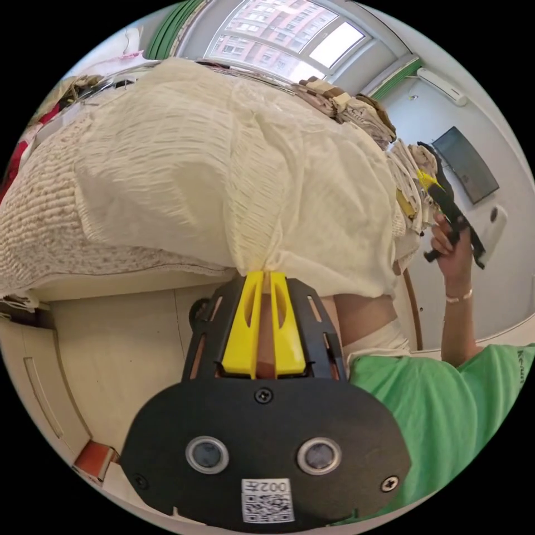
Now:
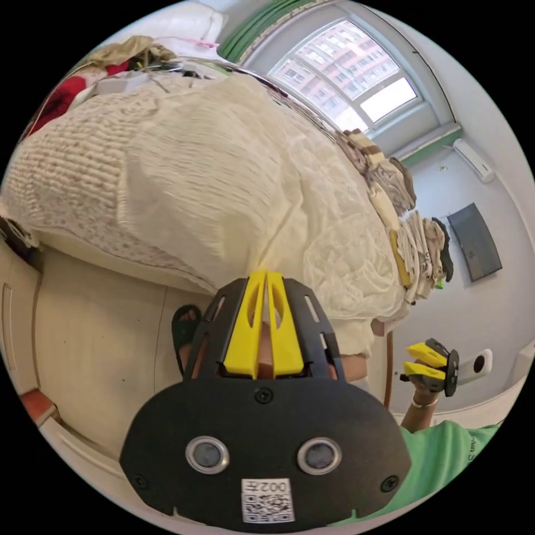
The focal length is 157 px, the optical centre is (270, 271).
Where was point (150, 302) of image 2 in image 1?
[162, 311]
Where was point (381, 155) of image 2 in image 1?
[346, 95]
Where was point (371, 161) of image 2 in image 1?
[337, 103]
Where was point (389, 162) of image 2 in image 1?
[356, 99]
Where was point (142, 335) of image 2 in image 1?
[167, 345]
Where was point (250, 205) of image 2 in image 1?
[203, 152]
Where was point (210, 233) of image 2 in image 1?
[170, 200]
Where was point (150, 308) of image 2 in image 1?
[164, 316]
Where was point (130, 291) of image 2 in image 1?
[140, 307]
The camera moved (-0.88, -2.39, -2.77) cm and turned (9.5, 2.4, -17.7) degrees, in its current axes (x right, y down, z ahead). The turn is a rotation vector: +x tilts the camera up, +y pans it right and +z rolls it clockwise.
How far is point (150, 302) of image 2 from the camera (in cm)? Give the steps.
Match in image 1: (162, 311)
Lens distortion: too large to triangulate
Estimated depth ≈ 53.7 cm
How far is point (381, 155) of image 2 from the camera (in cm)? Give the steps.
Match in image 1: (346, 95)
Lens distortion: too large to triangulate
Estimated depth ≈ 80.0 cm
